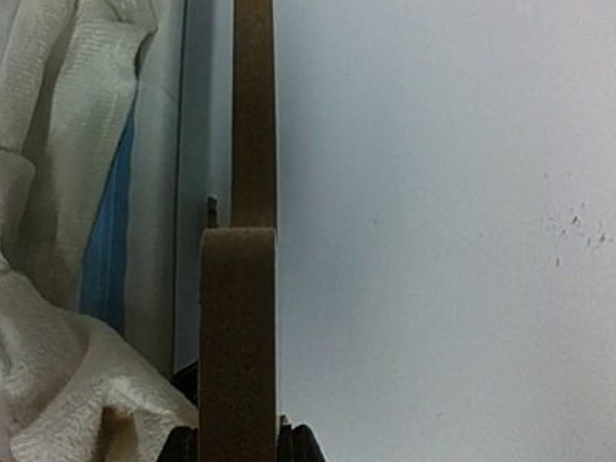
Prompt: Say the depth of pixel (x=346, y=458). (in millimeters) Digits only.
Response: 294

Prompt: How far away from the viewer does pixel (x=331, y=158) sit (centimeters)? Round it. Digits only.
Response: 33

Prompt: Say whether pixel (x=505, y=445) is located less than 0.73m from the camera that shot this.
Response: yep

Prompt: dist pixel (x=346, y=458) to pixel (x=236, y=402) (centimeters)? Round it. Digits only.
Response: 25

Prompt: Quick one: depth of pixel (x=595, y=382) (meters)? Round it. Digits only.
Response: 0.32

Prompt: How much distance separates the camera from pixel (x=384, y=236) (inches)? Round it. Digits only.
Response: 13

